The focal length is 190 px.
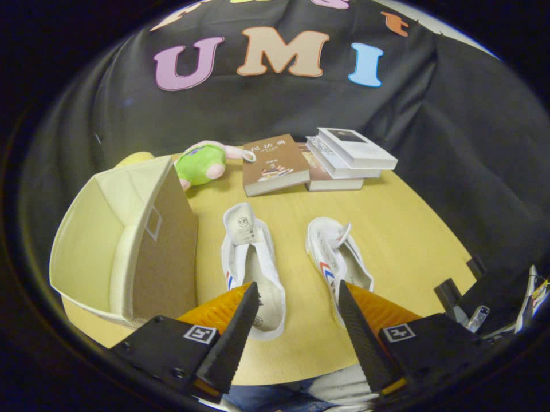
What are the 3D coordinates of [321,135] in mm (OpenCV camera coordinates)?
(163, -305, 641)

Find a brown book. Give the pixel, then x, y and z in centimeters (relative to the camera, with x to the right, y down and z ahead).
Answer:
(274, 165), at (-0.3, -12.4, 48.5)

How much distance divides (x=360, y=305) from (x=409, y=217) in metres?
0.457

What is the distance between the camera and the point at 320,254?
0.275 meters

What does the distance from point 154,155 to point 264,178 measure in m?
0.708

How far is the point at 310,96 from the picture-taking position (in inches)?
27.45

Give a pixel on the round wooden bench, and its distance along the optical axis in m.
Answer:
[407,240], 0.358 m

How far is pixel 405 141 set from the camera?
86.0 centimetres

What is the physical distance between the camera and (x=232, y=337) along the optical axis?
7.5cm

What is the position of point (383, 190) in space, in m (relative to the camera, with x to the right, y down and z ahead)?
(0.333, -0.060, 0.511)

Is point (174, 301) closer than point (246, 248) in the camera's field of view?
Yes

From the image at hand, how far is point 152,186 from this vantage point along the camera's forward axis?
206mm

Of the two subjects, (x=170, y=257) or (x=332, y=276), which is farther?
(x=332, y=276)

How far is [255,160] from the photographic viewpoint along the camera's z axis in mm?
532

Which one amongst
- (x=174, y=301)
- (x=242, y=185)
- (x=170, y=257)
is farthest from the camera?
(x=242, y=185)

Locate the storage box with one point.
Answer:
(121, 252)

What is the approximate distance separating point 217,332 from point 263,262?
17.1 centimetres

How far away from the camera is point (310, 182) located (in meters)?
0.472

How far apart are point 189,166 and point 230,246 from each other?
0.889 feet

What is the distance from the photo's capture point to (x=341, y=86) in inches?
25.88
